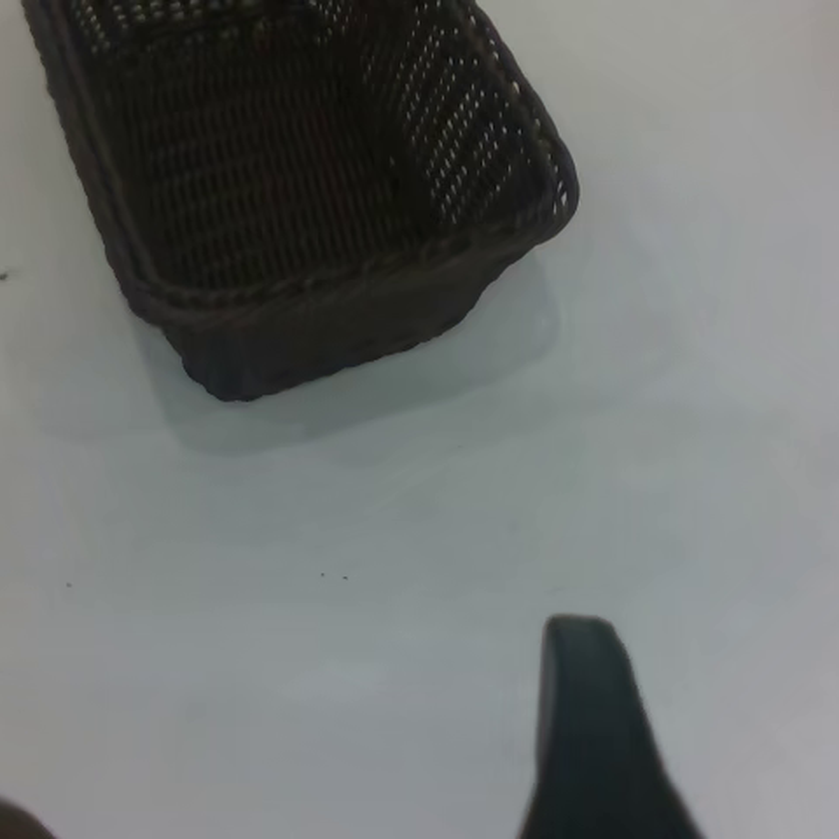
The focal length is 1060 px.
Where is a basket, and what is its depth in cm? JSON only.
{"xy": [313, 175], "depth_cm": 55.4}
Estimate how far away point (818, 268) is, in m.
0.548
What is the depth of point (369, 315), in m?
0.445
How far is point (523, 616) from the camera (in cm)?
44.8
